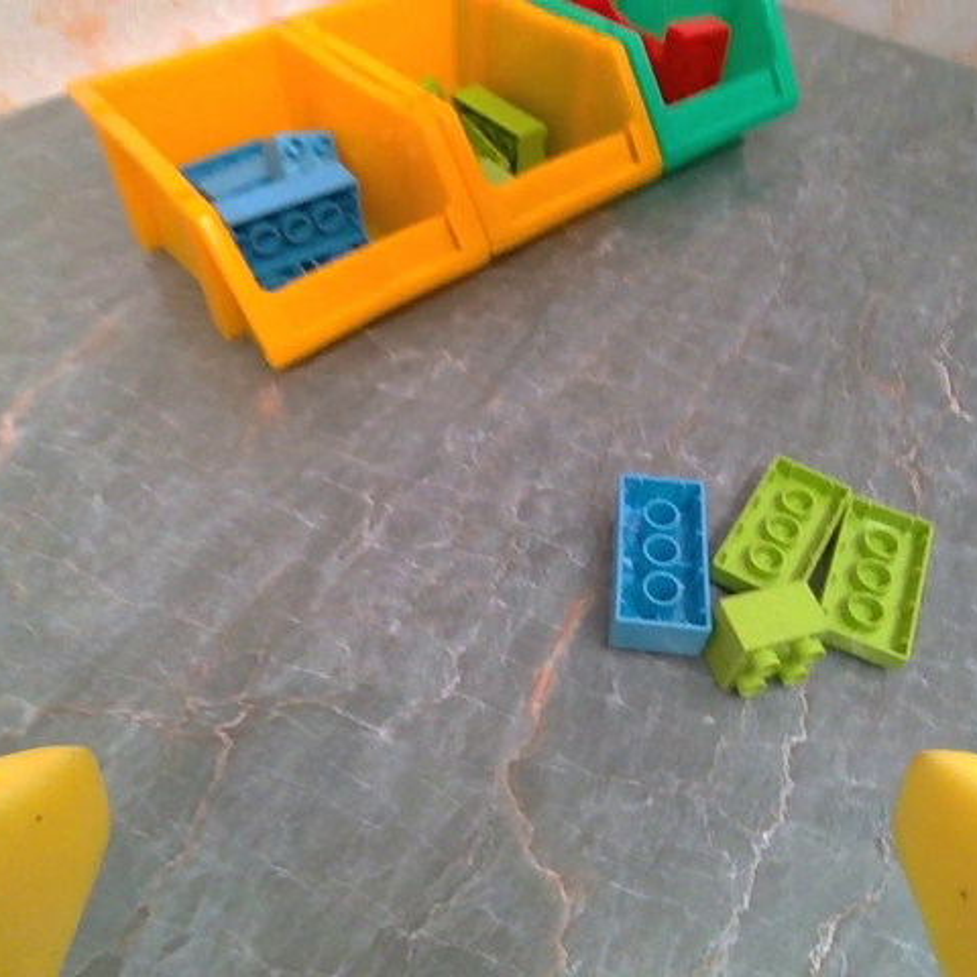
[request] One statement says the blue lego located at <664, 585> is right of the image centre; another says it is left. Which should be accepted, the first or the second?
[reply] the first
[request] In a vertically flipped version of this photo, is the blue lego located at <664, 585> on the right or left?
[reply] right
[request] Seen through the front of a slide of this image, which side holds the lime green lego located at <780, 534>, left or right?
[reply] right
